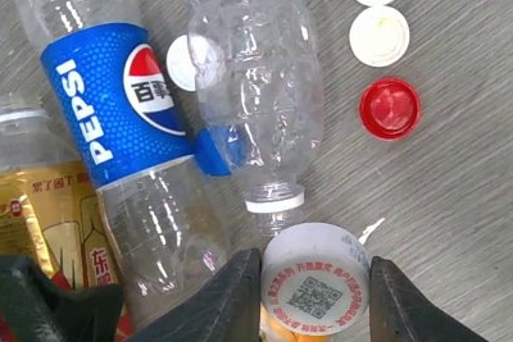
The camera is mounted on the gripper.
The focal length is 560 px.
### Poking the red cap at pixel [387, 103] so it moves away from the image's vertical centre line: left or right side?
left

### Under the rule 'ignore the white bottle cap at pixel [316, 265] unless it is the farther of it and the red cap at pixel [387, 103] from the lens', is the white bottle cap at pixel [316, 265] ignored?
yes

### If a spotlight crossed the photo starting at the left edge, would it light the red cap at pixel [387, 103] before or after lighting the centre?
after

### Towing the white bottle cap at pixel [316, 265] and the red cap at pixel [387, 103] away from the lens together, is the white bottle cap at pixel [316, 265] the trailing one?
yes

